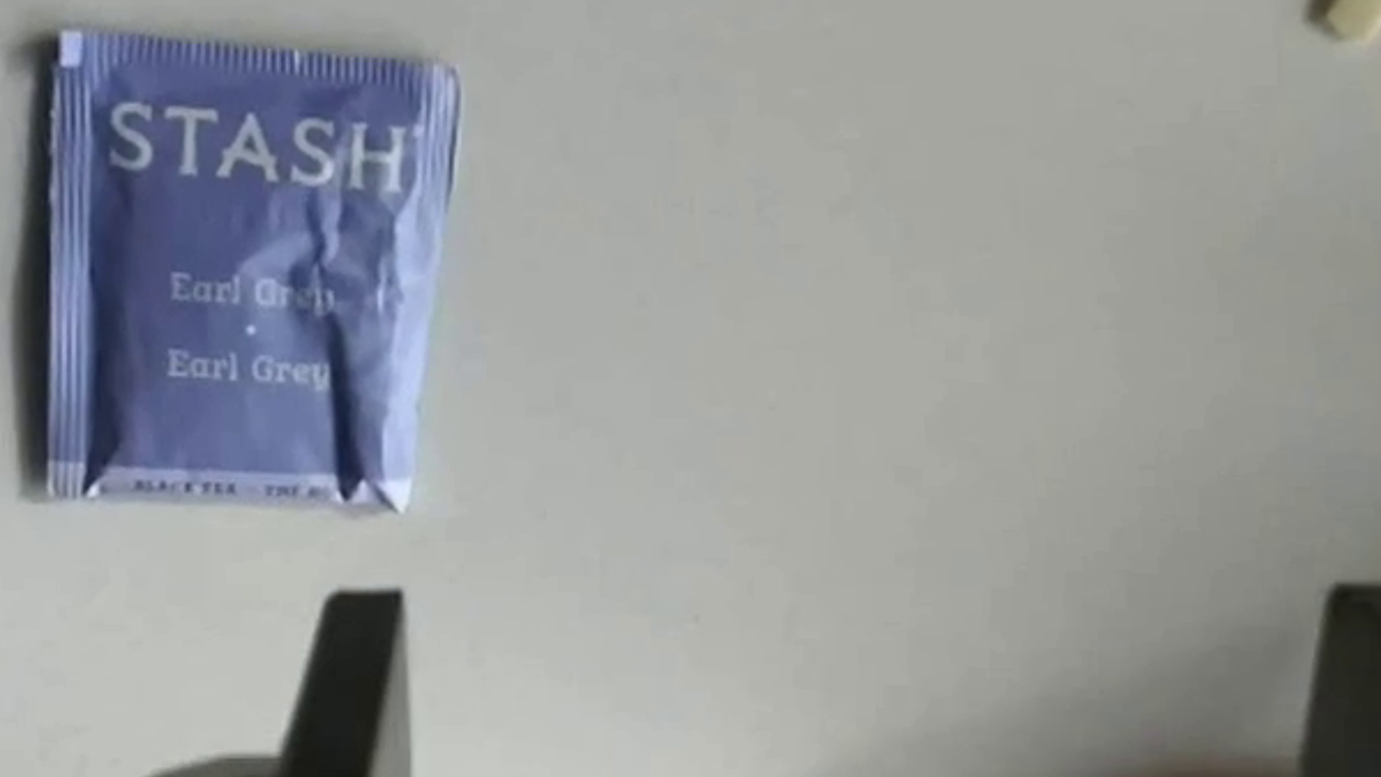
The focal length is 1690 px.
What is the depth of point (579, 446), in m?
0.303
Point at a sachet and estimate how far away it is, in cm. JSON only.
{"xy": [245, 277], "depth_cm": 28.1}
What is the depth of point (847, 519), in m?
0.316
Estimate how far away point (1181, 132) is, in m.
0.307
